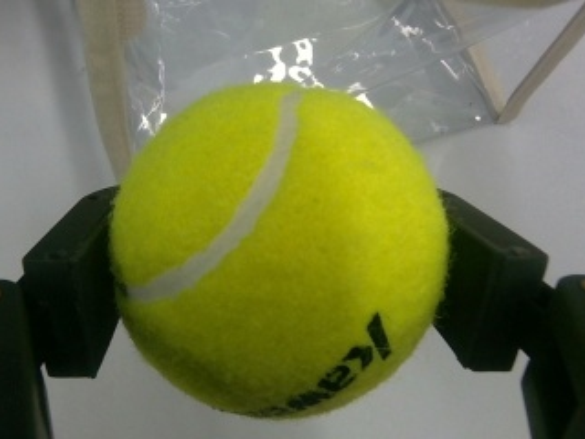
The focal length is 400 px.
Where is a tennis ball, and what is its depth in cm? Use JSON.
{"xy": [276, 247], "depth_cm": 6.3}
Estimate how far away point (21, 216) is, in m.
0.267
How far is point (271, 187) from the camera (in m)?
0.065
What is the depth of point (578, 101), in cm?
24.8
